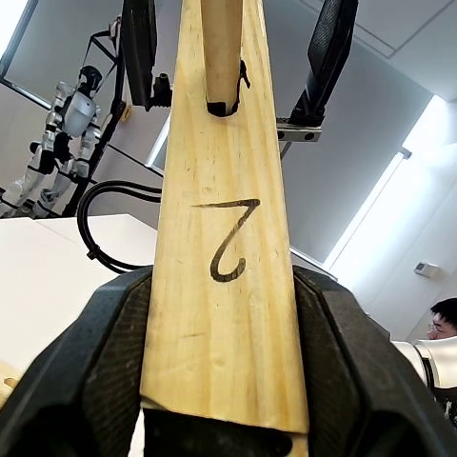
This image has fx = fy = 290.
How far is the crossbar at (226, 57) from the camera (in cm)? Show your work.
Physical size ≈ 1.2 cm
Endpoints: (205, 57), (240, 57)
Apparent size = 240 − 205 = 35 px
Depth = focal length × physical size ÷ apparent size = 290 × 1.2 ÷ 35 = 9.9 cm
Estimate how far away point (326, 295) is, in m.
0.071
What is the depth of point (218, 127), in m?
0.107
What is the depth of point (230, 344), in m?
0.073
